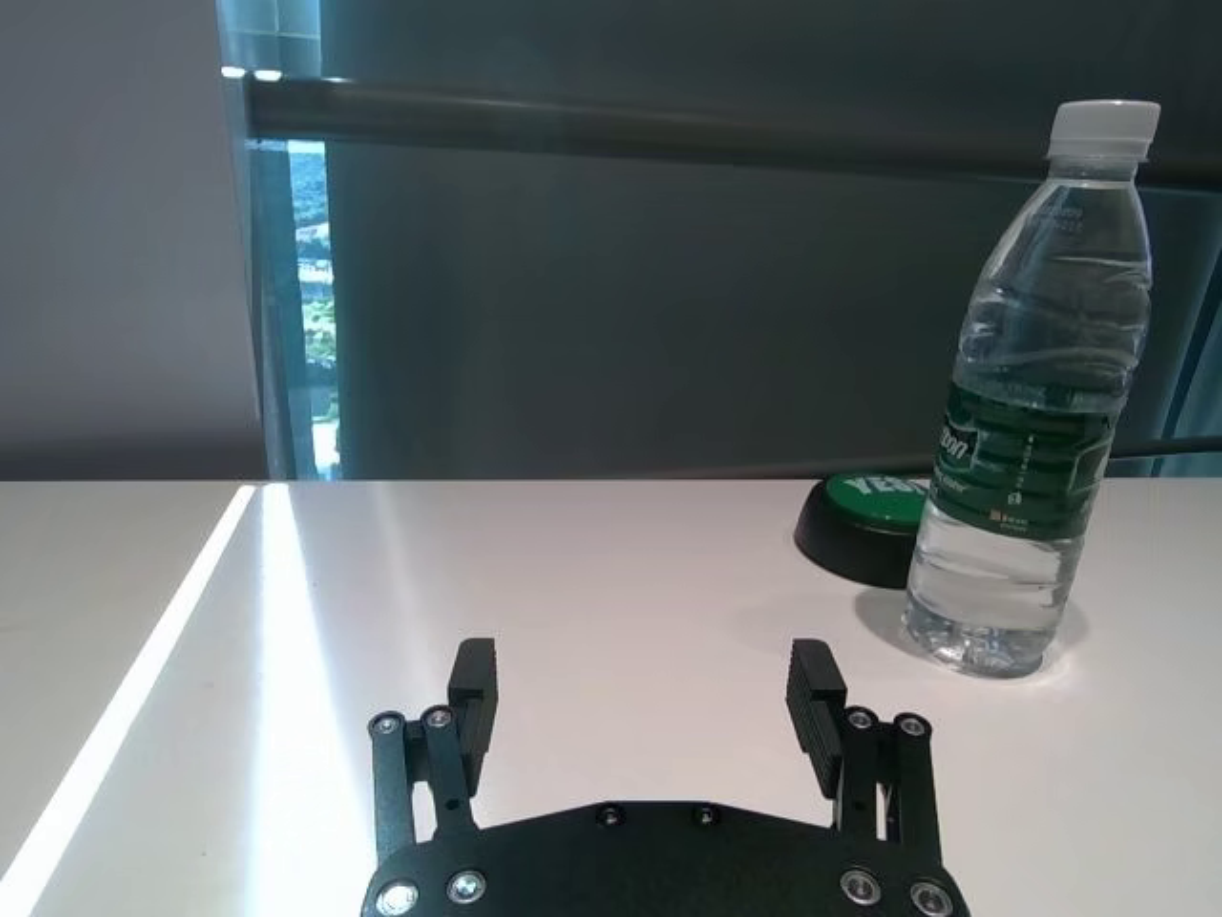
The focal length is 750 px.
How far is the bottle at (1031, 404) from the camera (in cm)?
27.6
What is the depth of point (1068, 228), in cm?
25.8
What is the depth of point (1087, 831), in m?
0.24
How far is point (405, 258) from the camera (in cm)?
83.6
